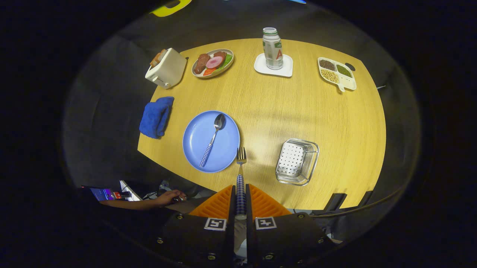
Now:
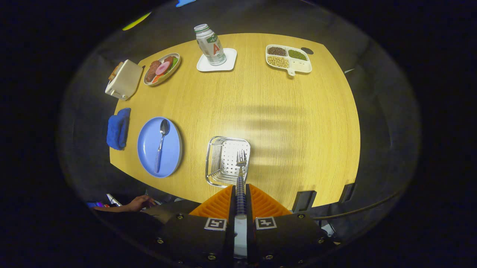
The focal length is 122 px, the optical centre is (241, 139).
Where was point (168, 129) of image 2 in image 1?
[224, 124]
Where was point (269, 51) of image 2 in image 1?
[321, 64]
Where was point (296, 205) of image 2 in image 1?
[328, 205]
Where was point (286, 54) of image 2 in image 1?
[335, 69]
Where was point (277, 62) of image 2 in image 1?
[329, 76]
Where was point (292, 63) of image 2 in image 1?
[341, 79]
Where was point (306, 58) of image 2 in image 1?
[351, 75]
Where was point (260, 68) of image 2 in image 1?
[315, 80]
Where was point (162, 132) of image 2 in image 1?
[217, 126]
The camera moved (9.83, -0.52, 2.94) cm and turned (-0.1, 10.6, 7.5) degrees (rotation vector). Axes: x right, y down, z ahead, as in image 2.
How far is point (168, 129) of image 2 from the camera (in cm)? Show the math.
Same point in image 1: (224, 124)
Lens distortion: too large to triangulate
Depth by eye ≈ 32.7 cm
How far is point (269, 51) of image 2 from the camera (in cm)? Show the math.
Same point in image 1: (321, 64)
Lens distortion: too large to triangulate
Depth by eye ≈ 31.3 cm
